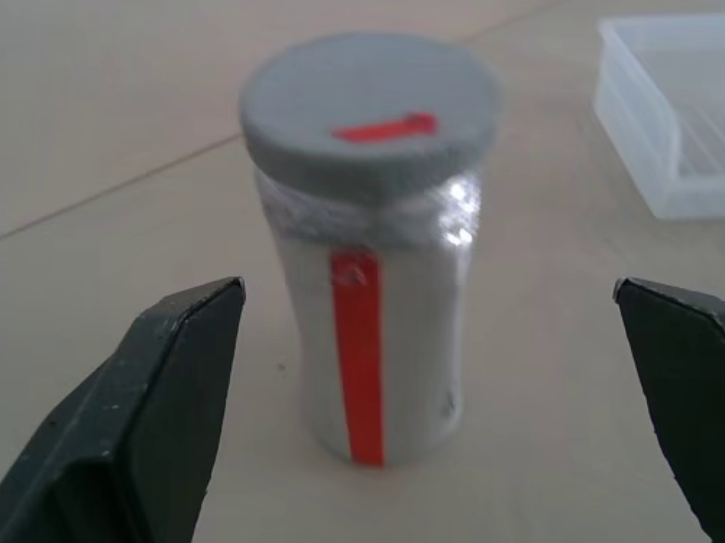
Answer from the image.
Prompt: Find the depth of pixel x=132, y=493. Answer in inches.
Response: Approx. 2.5 inches.

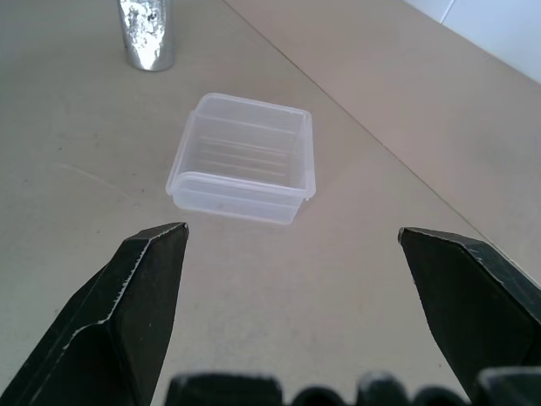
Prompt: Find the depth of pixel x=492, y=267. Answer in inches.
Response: Approx. 2.7 inches.

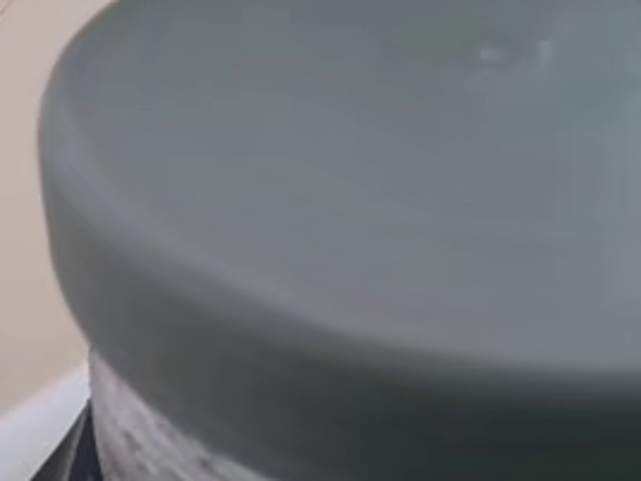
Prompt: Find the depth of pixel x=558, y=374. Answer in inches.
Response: Approx. 1.9 inches.

